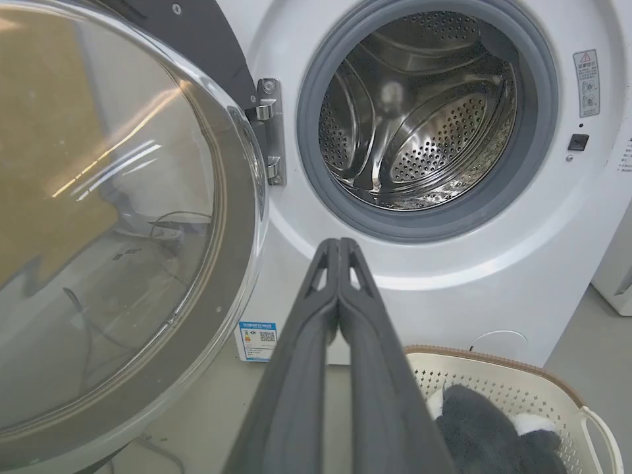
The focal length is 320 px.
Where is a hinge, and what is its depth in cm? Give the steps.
Pixel: (267, 109)
Edge pixels: (266, 78), (273, 184)
Span in the image = √((273 − 266)² + (184 − 78)²) = 106 px
True span ≈ 13.8 cm
Depth = focal length × true span ÷ span in the image = 320 × 13.8 ÷ 106 = 41.7 cm
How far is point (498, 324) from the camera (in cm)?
56.5
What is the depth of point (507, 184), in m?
0.458
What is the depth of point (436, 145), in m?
0.792
